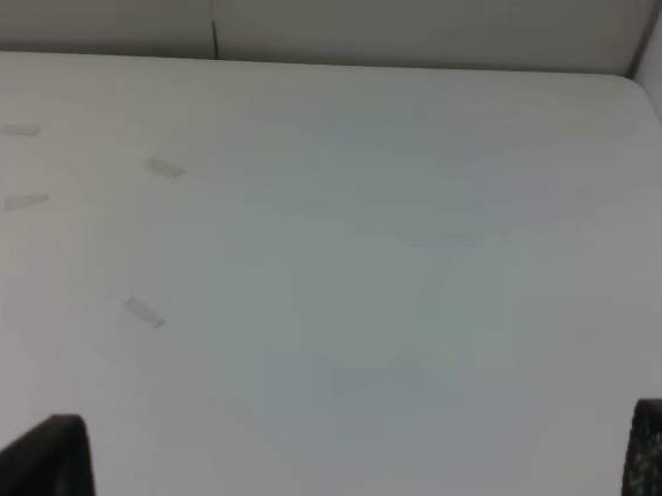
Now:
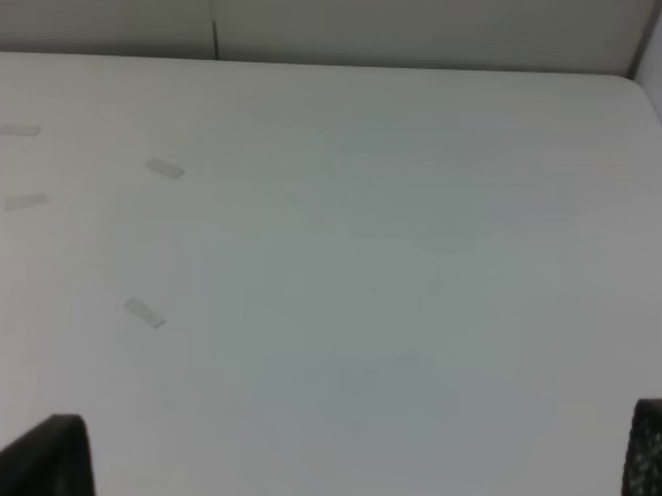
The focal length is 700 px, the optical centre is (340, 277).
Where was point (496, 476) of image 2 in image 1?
[496, 477]
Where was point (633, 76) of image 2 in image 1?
[633, 76]
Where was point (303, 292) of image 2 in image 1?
[303, 292]
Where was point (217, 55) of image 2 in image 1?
[217, 55]
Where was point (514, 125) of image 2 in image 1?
[515, 124]
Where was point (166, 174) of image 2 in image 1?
[166, 174]
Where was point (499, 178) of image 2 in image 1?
[500, 177]
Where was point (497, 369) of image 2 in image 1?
[497, 369]
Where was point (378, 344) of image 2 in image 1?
[378, 344]
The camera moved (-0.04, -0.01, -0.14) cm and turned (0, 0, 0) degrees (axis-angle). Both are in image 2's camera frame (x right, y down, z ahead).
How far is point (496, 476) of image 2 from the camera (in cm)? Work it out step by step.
In image 1: (496, 477)
Lens distortion: small
With the camera's turn undone = (496, 477) rotated by (0, 0, 0) degrees = (496, 477)
Parallax in y = 477 - 476 = 1 px, too small to triangulate
Depth ≈ 40.0 cm
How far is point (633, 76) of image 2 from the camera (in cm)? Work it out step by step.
In image 1: (633, 76)
Lens distortion: small
With the camera's turn undone = (633, 76) rotated by (0, 0, 0) degrees = (633, 76)
Parallax in x = 633 - 633 = 0 px, too small to triangulate
Depth ≈ 71.3 cm
